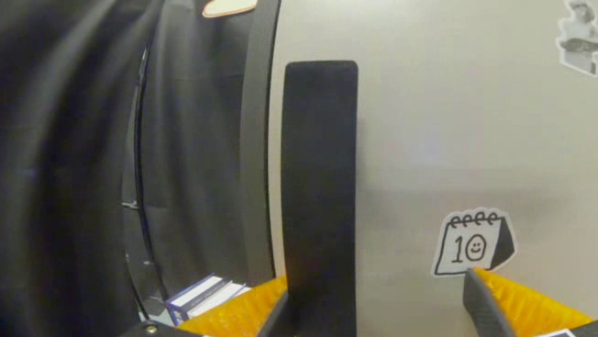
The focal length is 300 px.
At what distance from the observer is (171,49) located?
674 millimetres

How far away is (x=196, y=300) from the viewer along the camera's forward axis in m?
0.443

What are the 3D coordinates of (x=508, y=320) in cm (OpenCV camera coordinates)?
(6.9, 6.5, 7.5)

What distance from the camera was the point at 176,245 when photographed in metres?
0.708

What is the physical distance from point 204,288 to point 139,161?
407 millimetres

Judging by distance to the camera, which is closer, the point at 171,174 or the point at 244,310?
the point at 244,310

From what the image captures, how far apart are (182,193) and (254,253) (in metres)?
0.607

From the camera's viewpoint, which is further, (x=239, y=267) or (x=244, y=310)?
(x=239, y=267)

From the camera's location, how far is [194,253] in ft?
2.305

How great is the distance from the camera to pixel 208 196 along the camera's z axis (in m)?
0.681

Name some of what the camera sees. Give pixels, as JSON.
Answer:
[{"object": "calendar sticker", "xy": [473, 242]}, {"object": "tall black handle", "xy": [320, 202]}, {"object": "white cabinet door", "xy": [510, 129]}]

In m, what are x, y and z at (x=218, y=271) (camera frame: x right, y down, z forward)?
(-0.214, 0.284, 0.693)

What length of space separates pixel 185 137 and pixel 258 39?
59.5 cm

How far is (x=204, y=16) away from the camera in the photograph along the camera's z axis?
2.142 ft

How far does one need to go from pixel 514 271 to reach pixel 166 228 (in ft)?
2.458

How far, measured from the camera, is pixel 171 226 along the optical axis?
704mm

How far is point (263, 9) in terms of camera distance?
0.457 ft
